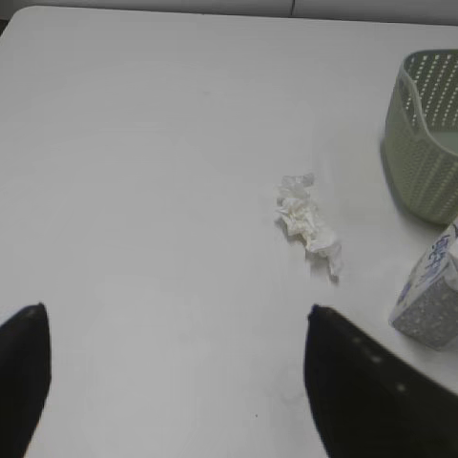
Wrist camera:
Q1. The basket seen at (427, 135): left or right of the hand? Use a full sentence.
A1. To grasp the basket, the jaws have to slide right.

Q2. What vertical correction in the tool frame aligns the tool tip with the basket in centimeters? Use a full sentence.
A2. Measured in the wrist cam image, the basket's vertical distance from the end effector's aim line is 0.2 cm up.

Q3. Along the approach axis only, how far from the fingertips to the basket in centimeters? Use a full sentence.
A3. Counting only the direction the gripper points, the basket is ahead of the jaw tips by 26.1 cm.

